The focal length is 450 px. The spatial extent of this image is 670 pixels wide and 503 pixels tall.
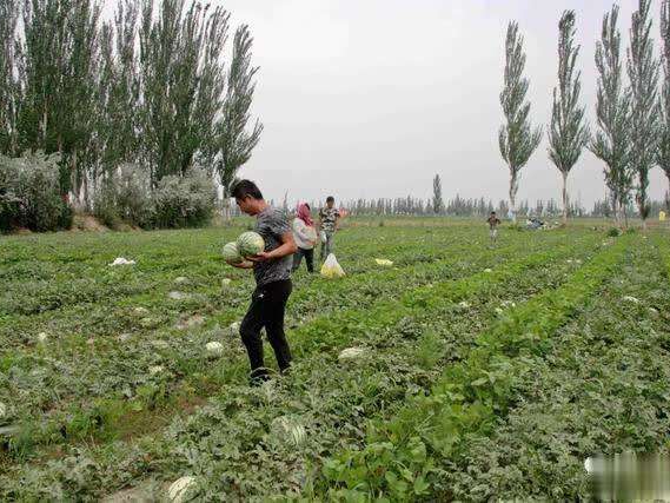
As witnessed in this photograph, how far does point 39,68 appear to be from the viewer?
25.8 m

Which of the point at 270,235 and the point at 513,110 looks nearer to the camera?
the point at 270,235

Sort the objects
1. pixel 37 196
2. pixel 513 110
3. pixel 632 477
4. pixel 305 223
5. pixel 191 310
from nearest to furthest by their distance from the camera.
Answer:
pixel 632 477 < pixel 191 310 < pixel 305 223 < pixel 37 196 < pixel 513 110

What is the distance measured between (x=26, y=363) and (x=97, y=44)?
106 feet

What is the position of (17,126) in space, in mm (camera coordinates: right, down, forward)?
(-17423, -6836, 25033)

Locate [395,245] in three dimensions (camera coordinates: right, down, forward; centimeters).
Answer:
(248, -24, 1873)

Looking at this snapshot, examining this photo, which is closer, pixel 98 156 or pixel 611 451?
pixel 611 451

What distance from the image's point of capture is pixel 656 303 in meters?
7.93

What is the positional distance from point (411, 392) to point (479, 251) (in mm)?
14844

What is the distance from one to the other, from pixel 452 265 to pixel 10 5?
30.7 meters

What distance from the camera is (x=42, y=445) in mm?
3284

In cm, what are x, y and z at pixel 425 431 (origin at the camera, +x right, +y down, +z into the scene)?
(58, 115, 289)

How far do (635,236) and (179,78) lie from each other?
34780mm

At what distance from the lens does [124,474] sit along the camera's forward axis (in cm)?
283

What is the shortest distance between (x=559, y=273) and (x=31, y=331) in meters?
10.7

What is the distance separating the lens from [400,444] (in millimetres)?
2918

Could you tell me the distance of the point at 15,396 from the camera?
3.89 metres

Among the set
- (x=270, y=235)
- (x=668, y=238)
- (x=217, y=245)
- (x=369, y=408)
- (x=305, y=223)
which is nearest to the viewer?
(x=369, y=408)

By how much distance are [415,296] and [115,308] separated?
4.85 m

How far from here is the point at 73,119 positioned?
26.7 meters

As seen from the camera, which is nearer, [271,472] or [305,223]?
[271,472]

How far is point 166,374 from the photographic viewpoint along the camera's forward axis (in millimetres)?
4468

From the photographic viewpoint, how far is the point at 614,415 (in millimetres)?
3191
